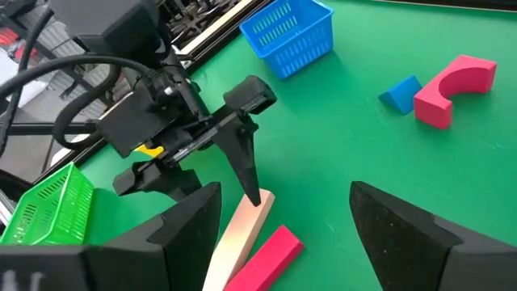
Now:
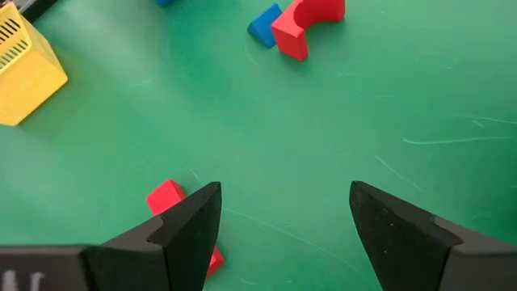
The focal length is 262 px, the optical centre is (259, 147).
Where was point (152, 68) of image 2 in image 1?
[285, 124]
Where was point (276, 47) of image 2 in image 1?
[413, 114]
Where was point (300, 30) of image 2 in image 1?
[449, 102]
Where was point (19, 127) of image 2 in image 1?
hidden
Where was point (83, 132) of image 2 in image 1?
[223, 173]
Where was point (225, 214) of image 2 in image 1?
[365, 270]
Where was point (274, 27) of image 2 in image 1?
[417, 98]
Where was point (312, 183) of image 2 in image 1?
hidden
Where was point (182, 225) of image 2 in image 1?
on the gripper
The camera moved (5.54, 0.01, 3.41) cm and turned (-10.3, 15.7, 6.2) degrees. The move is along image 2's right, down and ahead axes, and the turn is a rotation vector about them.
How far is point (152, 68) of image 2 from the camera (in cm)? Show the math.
In image 1: (285, 124)
Lens distortion: small
With the camera's turn undone = (285, 124) rotated by (10.3, -15.7, -6.2) degrees = (207, 76)
Parallax in x = 207 - 152 = 55 px
Pixels from centre = 207 - 259 = -52 px
Depth = (focal length · move right - pixels from centre · move ahead) / parallax = (262 · 5.54 - (-52) · 3.41) / 55 = (1451.48 - (-177.32)) / 55 = 1628.8 / 55 = 29.6 cm
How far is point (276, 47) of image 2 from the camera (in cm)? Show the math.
In image 1: (413, 114)
Lens distortion: small
With the camera's turn undone = (413, 114) rotated by (10.3, -15.7, -6.2) degrees = (326, 59)
Parallax in x = 326 - 276 = 50 px
Pixels from centre = 326 - 259 = 67 px
Depth = (focal length · move right - pixels from centre · move ahead) / parallax = (262 · 5.54 - 67 · 3.41) / 50 = (1451.48 - 228.47) / 50 = 1223.01 / 50 = 24.5 cm
